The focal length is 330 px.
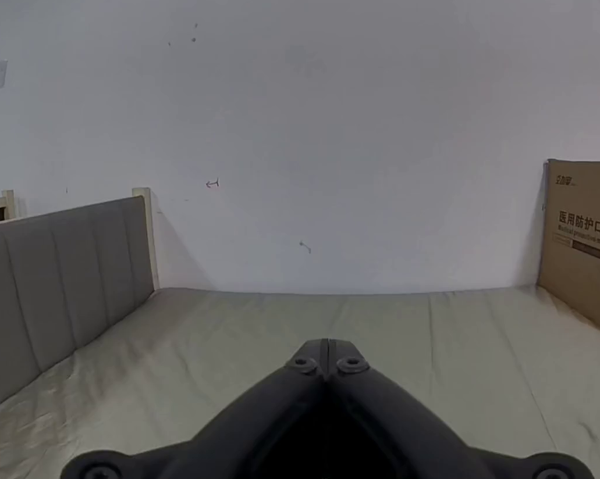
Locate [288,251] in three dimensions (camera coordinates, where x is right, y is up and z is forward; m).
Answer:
(-0.040, -0.045, 1.178)

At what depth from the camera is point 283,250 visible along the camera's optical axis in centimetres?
117.8

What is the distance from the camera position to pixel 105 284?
35.14 inches

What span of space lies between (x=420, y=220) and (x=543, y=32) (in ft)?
3.047

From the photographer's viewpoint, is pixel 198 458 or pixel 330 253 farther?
pixel 330 253

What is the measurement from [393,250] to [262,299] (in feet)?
1.596

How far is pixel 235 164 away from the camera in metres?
1.128

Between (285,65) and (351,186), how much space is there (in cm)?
48.5

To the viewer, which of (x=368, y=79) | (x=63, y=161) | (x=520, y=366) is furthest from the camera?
(x=63, y=161)

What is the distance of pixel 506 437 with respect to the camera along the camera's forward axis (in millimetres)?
437

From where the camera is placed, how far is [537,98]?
37.15 inches

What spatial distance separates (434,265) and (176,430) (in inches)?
38.38

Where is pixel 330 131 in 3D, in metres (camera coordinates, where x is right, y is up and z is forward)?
(0.100, 0.366, 1.067)

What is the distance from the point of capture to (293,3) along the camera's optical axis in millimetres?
974

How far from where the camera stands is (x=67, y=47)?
1.088 meters

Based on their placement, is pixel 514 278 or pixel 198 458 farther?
pixel 514 278

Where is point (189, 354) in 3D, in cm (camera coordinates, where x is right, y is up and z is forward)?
(-27.6, -29.1, 77.1)

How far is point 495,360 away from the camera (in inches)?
26.44

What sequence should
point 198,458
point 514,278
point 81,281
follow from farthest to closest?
point 514,278
point 81,281
point 198,458

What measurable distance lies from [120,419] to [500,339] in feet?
2.963

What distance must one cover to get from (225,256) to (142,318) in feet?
1.258

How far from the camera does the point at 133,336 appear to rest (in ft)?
2.772

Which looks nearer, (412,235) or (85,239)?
(85,239)
